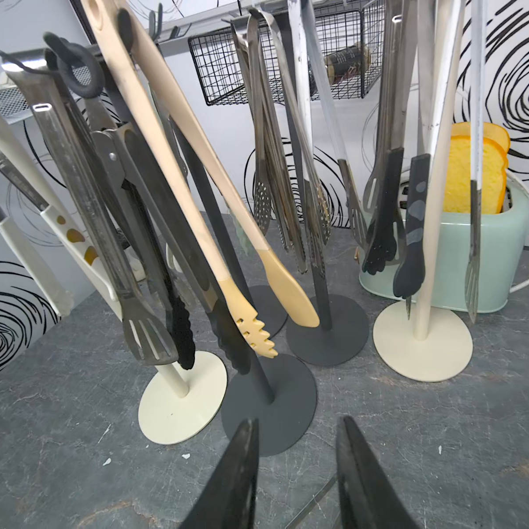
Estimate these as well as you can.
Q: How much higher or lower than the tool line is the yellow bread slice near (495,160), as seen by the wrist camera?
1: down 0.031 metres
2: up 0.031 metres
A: 2
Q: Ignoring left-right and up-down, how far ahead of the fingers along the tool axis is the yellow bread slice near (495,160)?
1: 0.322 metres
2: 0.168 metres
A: 1
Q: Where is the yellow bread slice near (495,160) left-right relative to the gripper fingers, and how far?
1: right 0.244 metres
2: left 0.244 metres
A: 1
